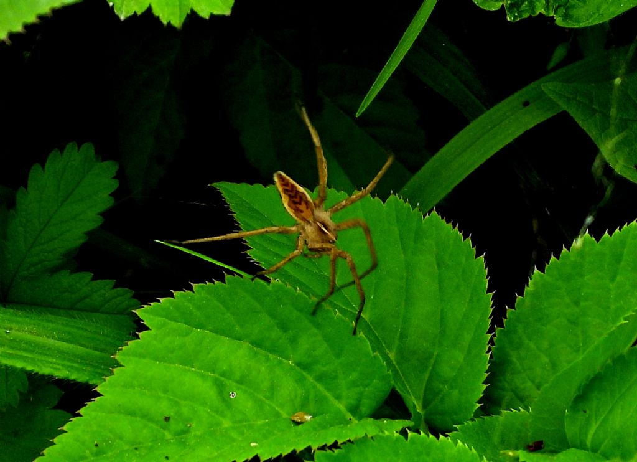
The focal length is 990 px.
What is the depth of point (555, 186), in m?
0.165
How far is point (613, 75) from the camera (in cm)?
14.8
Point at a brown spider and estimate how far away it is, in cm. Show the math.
Position in the image: (315, 223)
Endpoints: (300, 108), (355, 332)
Apparent size = sqrt((355 - 300)^2 + (332 - 108)^2) = 231 px
True size: about 3.3 cm
Distance from the camera = focal length * true size / apparent size = 990 * 3.3 / 231 = 14.1 cm
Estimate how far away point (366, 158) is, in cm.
16.1
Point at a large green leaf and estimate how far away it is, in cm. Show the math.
Position in the image: (397, 292)
Endpoints: (223, 183), (483, 374)
Apparent size = sqrt((483 - 223)^2 + (374 - 183)^2) = 323 px
True size: about 4.3 cm
Distance from the camera = focal length * true size / apparent size = 990 * 4.3 / 323 = 13.2 cm
